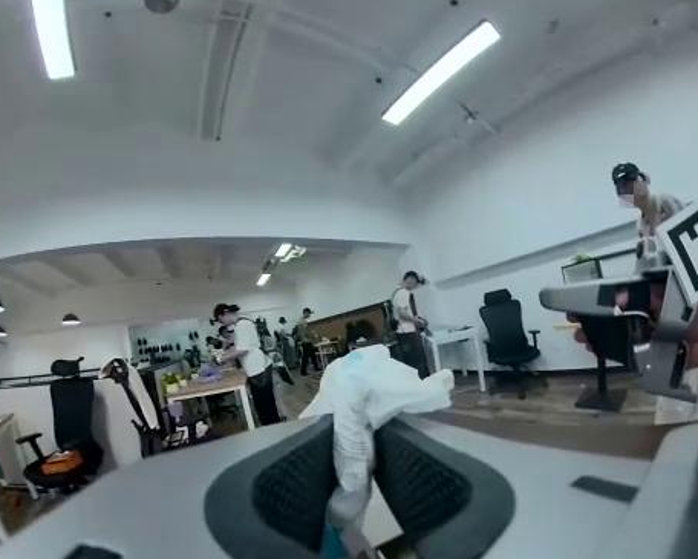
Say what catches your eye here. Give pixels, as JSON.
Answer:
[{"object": "white cloth", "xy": [368, 398]}]

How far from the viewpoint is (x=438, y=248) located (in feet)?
10.800

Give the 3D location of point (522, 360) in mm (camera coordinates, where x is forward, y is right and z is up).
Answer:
(1914, 1767, -794)

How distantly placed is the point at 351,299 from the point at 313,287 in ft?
3.577

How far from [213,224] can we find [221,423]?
8.520ft

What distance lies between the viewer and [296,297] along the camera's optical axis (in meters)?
5.662

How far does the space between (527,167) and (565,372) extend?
7.991 feet

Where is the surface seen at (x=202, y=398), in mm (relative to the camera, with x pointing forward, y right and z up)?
(2561, -1975, -1556)

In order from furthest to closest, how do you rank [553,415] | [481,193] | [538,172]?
[481,193] → [538,172] → [553,415]

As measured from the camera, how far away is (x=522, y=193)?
88.38 inches

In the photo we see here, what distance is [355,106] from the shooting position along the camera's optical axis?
2359mm

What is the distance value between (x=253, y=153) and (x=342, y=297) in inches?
148.97

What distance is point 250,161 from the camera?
2.440 metres

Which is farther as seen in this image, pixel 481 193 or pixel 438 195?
pixel 438 195

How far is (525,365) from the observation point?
92.98 inches

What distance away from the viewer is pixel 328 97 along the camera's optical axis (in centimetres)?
219.8

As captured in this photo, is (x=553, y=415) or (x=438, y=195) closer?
(x=553, y=415)

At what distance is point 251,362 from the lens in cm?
223.4
